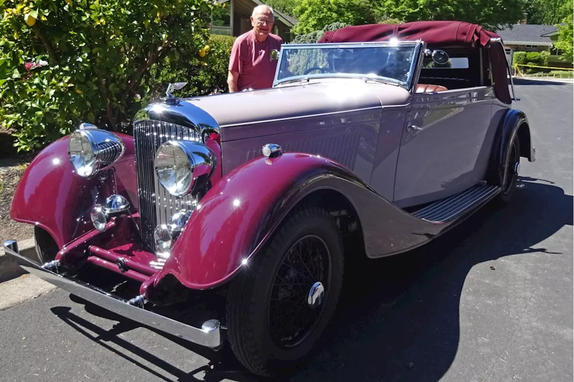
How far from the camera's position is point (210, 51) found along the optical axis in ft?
19.6

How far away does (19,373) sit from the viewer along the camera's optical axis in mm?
2316

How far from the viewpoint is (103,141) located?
111 inches

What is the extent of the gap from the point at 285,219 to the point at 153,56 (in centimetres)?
378

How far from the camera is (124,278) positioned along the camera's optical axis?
293 cm

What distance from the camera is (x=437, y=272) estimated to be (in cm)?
342

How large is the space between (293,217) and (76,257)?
1.36 m

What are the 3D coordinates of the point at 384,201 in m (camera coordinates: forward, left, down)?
(2.65, -0.55, 0.06)

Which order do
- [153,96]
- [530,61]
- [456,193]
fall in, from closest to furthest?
1. [456,193]
2. [153,96]
3. [530,61]

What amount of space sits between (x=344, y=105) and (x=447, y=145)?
4.44 feet

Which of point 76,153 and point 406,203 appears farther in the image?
point 406,203

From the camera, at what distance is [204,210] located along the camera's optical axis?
6.82 feet

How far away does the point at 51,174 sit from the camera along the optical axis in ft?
9.57

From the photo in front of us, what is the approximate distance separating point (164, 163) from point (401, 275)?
1.93m

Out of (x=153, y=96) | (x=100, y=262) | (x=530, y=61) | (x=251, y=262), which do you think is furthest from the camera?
(x=530, y=61)

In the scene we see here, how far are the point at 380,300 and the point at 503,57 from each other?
2.73 metres

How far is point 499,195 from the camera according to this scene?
475cm

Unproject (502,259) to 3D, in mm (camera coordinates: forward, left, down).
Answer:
(3672, -1677, 532)

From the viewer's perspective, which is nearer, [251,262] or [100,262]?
[251,262]

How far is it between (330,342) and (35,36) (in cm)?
384

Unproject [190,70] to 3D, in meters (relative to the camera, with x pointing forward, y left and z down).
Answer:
(7.19, 1.47, -1.84)

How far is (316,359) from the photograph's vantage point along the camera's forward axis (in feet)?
8.02

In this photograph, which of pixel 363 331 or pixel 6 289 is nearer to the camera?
pixel 363 331
